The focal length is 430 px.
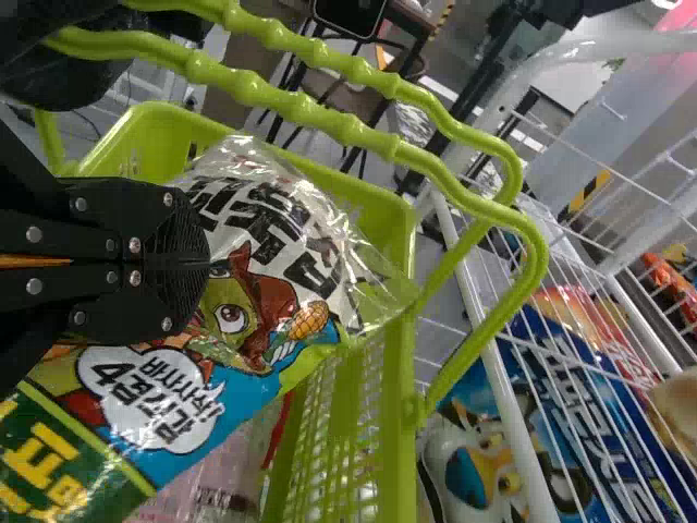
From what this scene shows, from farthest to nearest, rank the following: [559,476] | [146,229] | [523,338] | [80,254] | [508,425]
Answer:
[523,338], [559,476], [508,425], [146,229], [80,254]

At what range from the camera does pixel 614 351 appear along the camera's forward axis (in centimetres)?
40.6

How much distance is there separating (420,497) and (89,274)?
16.02 inches

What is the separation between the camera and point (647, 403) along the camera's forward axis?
363 mm

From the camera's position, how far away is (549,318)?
42.3 centimetres

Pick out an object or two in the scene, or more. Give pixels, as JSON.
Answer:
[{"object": "white-topped snack bag", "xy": [306, 229]}]

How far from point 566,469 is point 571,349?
10.8 centimetres

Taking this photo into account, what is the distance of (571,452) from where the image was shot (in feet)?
1.149

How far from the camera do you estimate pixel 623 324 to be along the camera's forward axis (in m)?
0.449

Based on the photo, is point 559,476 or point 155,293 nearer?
point 155,293

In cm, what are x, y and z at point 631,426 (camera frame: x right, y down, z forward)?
(23.1, 14.0, 35.4)

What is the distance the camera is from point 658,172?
1.634 meters

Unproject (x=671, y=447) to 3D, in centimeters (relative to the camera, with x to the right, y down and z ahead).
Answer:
(24.9, 14.8, 33.3)

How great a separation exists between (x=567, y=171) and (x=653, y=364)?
2162 mm

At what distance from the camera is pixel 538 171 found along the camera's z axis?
8.285 feet

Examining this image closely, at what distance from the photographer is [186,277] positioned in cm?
15.4

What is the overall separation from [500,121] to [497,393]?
0.247 metres

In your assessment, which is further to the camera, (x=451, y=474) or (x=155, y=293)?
(x=451, y=474)
